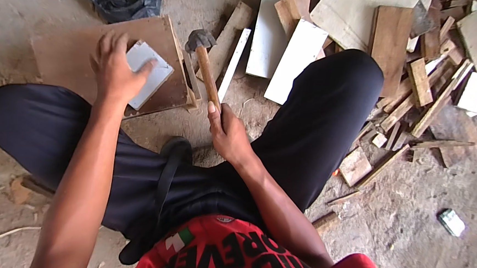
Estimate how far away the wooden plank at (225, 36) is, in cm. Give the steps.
Endpoints: (250, 7), (201, 80)
Actual size ≈ 30.0 cm
Size in pixels = sqrt((250 - 201)^2 + (80 - 7)^2) = 88 px
Focal length ≈ 210 px
Depth = focal length * actual size / size in pixels = 210 * 30.0 / 88 = 71.6 cm
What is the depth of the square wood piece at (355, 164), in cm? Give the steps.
Endpoints: (343, 176), (366, 156)
Actual size ≈ 12.3 cm
Size in pixels = sqrt((366 - 343)^2 + (176 - 156)^2) = 30 px
Depth = focal length * actual size / size in pixels = 210 * 12.3 / 30 = 86.1 cm
